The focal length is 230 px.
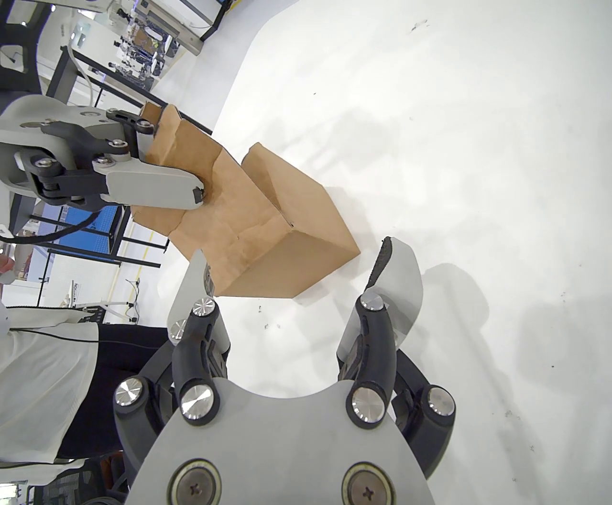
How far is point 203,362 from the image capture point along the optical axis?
69 mm

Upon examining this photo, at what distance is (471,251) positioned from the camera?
0.414 ft

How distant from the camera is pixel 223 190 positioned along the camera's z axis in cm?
13.3

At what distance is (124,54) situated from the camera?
3430 millimetres

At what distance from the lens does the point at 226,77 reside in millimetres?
2175

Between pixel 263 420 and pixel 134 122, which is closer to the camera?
pixel 263 420

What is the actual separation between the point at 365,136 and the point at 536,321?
0.174m

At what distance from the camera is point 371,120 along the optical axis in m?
0.198

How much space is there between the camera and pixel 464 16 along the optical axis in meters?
0.155

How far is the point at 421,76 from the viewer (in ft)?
0.565

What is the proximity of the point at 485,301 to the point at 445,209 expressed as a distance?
0.059 metres

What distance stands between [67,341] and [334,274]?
711mm

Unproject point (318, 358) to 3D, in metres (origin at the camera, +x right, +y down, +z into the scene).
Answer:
(0.019, 0.091, 0.181)

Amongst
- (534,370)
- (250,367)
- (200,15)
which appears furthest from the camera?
(200,15)

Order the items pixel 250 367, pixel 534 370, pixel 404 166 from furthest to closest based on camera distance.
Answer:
pixel 250 367 → pixel 404 166 → pixel 534 370

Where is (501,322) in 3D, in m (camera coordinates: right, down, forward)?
(0.106, 0.040, 0.110)

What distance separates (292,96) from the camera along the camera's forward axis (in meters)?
0.298

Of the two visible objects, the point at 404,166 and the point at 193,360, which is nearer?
the point at 193,360

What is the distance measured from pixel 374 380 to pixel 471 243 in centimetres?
11.1

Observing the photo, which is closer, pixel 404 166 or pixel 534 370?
pixel 534 370

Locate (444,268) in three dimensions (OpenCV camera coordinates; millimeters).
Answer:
(91, 15, 134)

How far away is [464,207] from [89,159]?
209mm

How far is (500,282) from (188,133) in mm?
185
